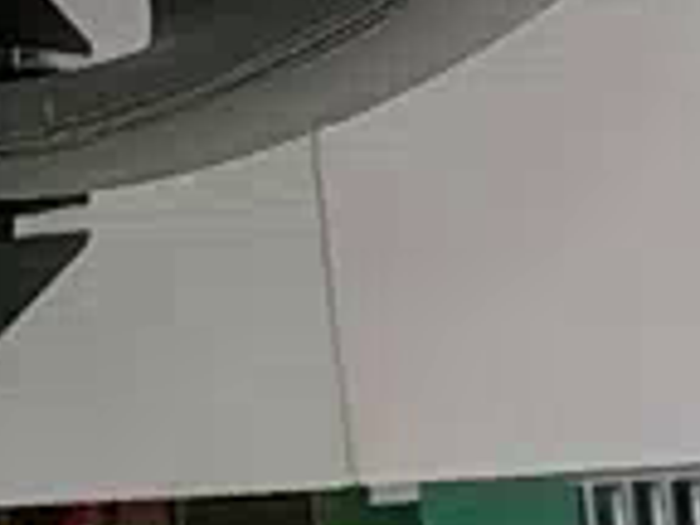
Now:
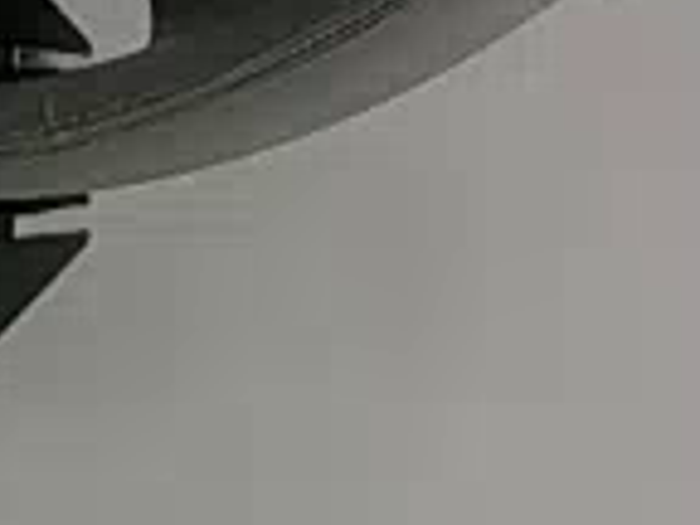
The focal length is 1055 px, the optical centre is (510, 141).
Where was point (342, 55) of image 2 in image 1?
on the gripper
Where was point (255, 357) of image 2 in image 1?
[692, 228]
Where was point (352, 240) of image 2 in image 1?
out of view
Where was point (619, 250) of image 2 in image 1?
out of view
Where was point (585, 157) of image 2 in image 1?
out of view
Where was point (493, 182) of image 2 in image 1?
out of view
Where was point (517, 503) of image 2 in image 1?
out of view
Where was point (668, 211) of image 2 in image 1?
out of view
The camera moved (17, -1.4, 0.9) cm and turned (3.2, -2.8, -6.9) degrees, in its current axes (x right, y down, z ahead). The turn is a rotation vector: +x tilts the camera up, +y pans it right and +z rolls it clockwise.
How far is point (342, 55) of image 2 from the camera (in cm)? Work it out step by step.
In image 1: it moves with the camera, so can't triangulate
Depth ≈ 11.5 cm
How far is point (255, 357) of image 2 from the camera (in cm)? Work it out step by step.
In image 1: (692, 228)
Lens distortion: small
Without the rotation = (692, 228) rotated by (-3.2, 2.8, 6.9) degrees = (731, 313)
Parallax in x = 731 − 255 = 476 px
Pixels from centre = 731 − 510 = 221 px
Depth = (focal length × move right − pixels from centre × move ahead) ÷ parallax = (1055 × 17 − 221 × 0.9) ÷ 476 = (17935 − 198.9) ÷ 476 = 17736.1 ÷ 476 = 37.3 cm
